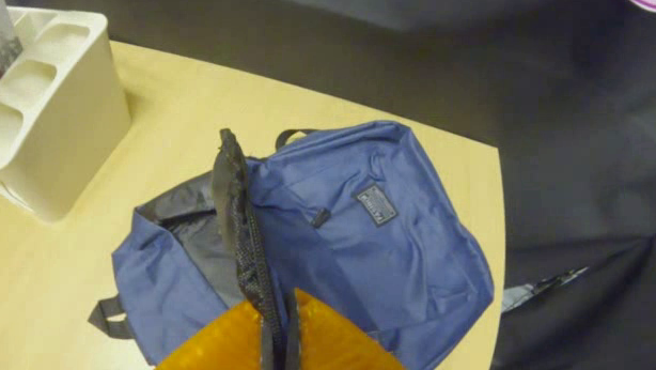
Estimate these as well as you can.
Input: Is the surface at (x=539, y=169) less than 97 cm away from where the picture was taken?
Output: Yes.
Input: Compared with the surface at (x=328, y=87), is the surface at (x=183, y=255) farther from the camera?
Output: No.
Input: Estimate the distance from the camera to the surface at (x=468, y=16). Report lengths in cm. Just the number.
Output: 33.6
